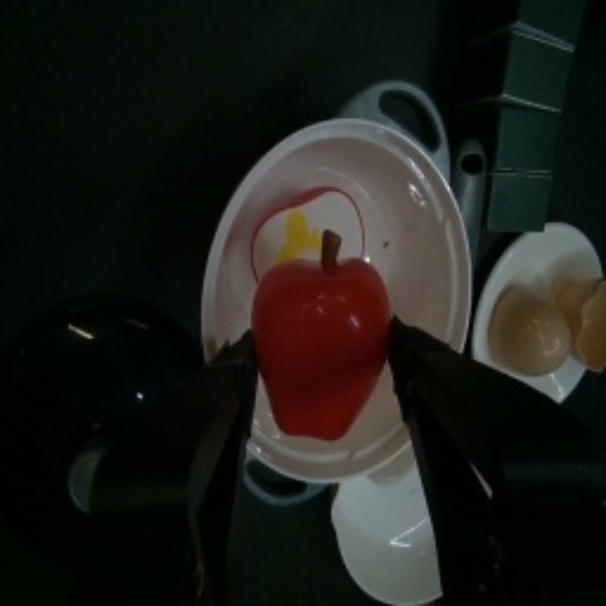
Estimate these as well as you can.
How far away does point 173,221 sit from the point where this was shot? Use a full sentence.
The distance from the camera to point 173,221 is 7 inches.

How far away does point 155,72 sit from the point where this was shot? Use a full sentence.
The distance from the camera to point 155,72 is 7 inches.

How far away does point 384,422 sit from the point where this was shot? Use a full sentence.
The distance from the camera to point 384,422 is 7 inches.

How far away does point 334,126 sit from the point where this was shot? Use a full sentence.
The distance from the camera to point 334,126 is 5 inches.

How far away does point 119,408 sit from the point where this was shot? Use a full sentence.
The distance from the camera to point 119,408 is 7 inches.

